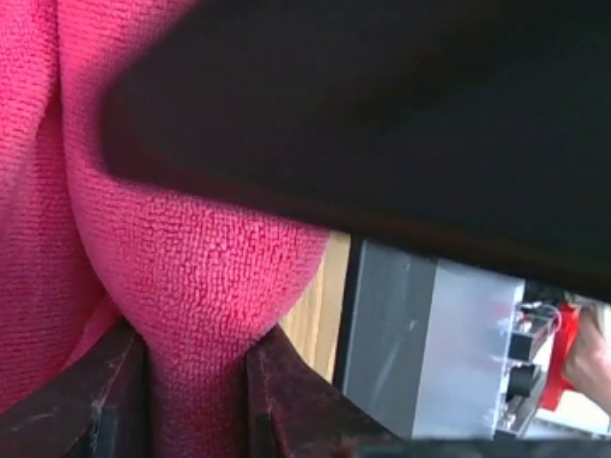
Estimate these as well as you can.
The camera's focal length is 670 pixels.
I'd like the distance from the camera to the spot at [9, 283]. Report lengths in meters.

Roughly 0.127m from the viewpoint.

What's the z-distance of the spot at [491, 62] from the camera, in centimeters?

Around 6.6cm.

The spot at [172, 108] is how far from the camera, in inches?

It's roughly 3.1in from the lens.

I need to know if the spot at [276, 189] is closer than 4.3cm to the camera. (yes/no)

No.

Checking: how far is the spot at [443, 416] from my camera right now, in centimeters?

It's about 51.5cm away.

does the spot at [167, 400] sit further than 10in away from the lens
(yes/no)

No.

